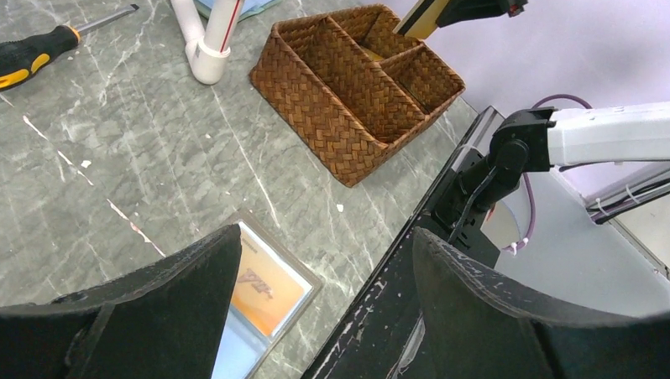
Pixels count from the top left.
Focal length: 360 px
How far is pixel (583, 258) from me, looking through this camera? That's 60.4 centimeters.
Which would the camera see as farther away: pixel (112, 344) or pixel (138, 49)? Pixel (138, 49), it's more distant.
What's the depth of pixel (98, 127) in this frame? I'd estimate 32.7 centimeters.
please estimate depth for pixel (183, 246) Pixel (183, 246) sits about 30.9 centimeters away.
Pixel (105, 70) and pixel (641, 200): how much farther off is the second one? Estimated 27.8 centimeters.
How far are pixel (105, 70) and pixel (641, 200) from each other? About 84.3 centimeters.
